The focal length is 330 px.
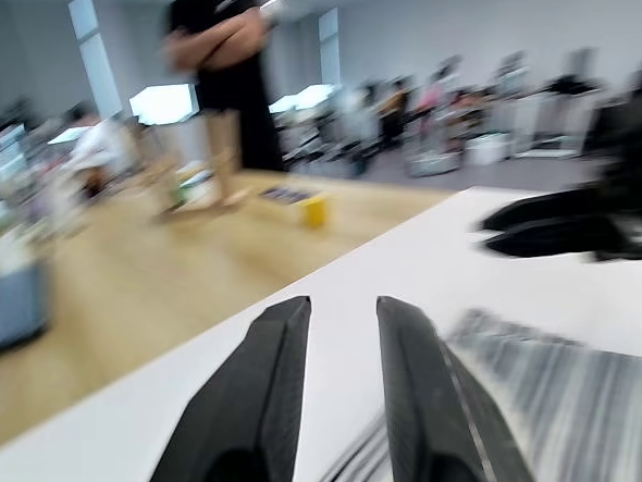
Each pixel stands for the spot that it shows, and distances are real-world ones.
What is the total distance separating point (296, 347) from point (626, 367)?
11.55 inches

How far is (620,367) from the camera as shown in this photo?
0.234 m

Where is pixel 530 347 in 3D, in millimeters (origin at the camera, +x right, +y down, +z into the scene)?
(176, 89, 264)

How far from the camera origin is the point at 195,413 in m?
0.056

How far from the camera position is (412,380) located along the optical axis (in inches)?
2.33

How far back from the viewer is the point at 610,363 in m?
0.237

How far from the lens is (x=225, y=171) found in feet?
2.634

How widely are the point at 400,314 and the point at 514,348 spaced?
249 millimetres

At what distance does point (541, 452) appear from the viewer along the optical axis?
191mm

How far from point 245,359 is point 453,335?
0.273m

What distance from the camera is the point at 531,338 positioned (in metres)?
0.273

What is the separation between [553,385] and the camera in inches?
9.08

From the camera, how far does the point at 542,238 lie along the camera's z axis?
27.8 centimetres

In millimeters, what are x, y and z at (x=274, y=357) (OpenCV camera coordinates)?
(-9, 24, 65)

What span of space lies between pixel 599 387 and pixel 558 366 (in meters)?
0.028

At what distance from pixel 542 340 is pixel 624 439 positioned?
9.0 cm

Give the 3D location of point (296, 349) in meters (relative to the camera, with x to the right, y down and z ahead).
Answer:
(-0.006, 0.026, 0.075)
